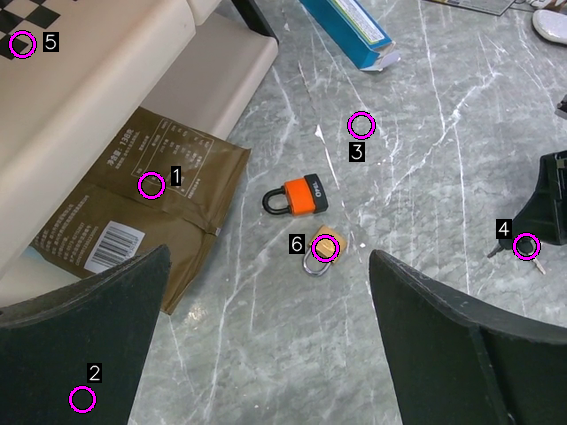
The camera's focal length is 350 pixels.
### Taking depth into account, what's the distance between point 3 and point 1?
29.8 cm

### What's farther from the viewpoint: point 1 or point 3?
point 3

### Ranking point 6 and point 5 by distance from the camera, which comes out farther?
point 6

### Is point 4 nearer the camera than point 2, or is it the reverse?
point 2

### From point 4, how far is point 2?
52.6 cm

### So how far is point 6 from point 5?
31.0 cm

